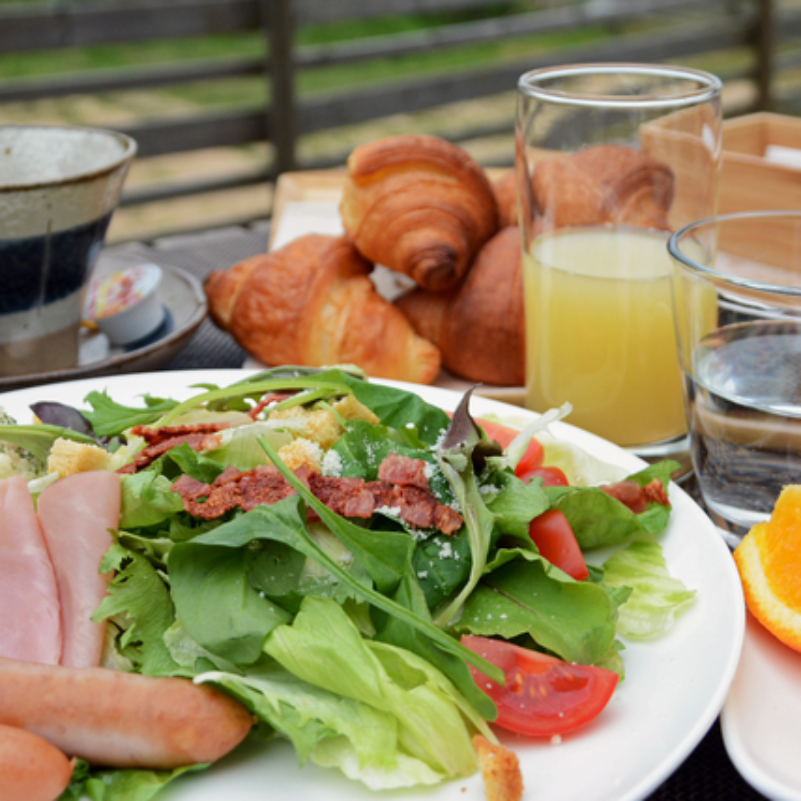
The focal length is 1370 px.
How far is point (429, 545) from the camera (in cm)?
34.3
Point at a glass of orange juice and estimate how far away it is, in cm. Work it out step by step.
Position in the image: (609, 240)
Edge pixels: (605, 436), (616, 66)
Span in the image = √((616 − 605)² + (436 − 66)²) = 370 px
Physical span ≈ 11.9 cm
Distance = focal length × physical span ÷ span in the image = 1370 × 11.9 ÷ 370 = 44.1 cm
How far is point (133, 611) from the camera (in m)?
0.331
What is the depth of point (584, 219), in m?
0.440
